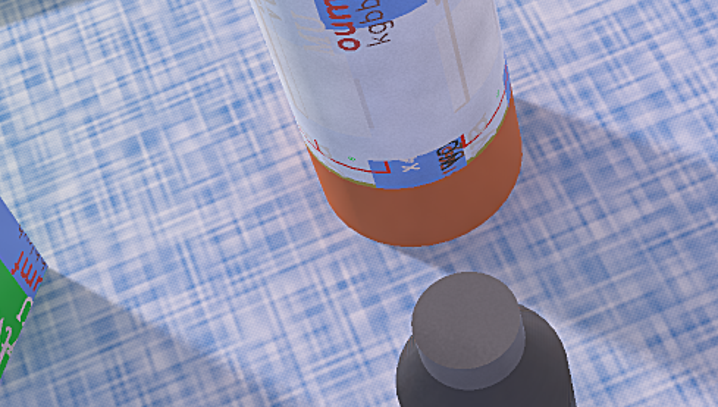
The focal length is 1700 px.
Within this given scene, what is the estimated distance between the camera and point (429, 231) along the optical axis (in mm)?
603

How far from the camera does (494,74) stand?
1.843 ft

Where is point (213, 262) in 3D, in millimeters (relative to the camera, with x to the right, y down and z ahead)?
(-54, 22, 625)

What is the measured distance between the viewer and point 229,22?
0.683 meters

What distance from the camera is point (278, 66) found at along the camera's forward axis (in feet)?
1.807

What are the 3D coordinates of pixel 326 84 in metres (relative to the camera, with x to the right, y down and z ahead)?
(-0.010, -0.037, 0.532)

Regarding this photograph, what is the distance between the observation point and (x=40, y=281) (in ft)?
2.074

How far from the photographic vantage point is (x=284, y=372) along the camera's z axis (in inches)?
23.43

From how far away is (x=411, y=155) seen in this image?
22.11 inches

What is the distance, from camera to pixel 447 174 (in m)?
0.576

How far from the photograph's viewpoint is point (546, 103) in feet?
2.079

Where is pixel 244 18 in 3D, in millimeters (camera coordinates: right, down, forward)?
(-46, -74, 683)
